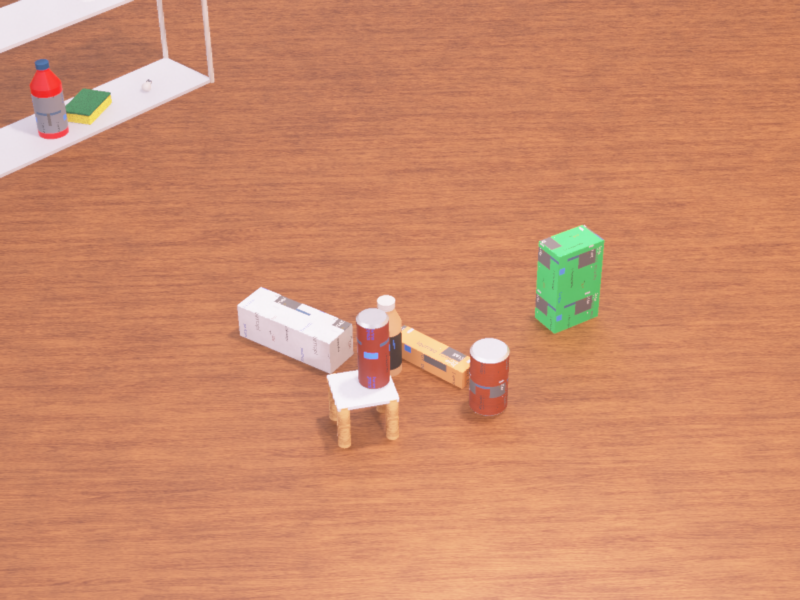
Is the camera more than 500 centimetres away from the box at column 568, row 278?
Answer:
no
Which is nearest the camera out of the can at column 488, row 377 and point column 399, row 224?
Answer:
the can at column 488, row 377
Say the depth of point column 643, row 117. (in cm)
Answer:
approx. 328 centimetres
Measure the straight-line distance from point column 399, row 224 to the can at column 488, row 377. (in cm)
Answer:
approx. 63 centimetres
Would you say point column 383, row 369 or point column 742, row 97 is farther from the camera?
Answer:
point column 742, row 97
